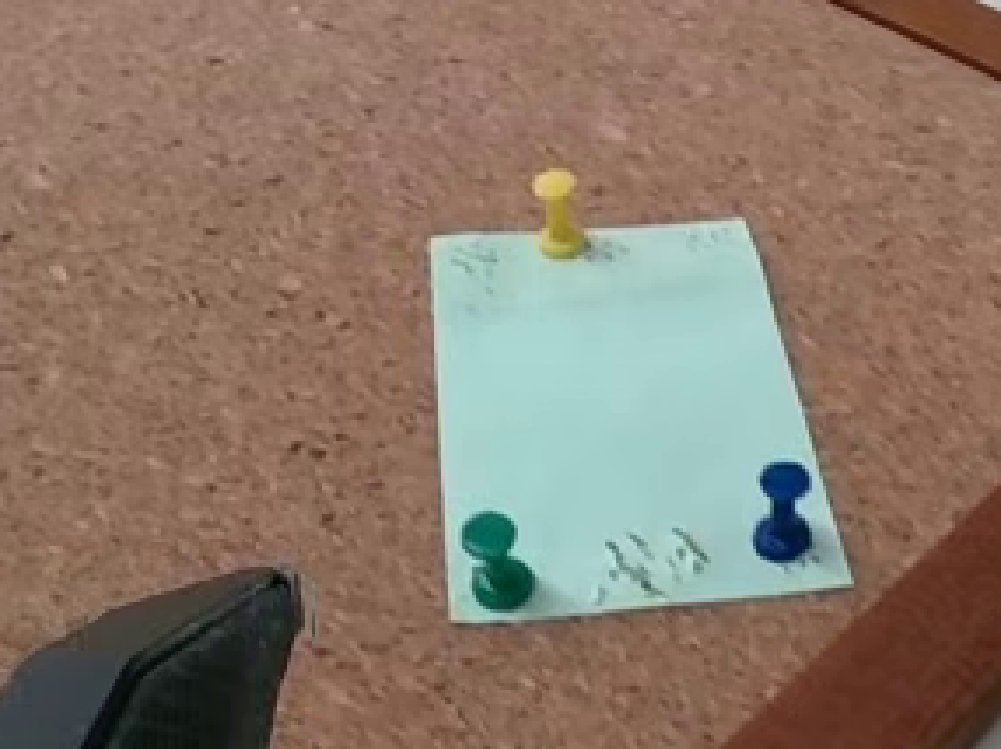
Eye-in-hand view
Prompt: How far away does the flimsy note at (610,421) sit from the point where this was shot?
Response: Roughly 19.2 centimeters from the viewpoint.

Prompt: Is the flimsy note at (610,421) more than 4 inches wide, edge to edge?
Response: nope

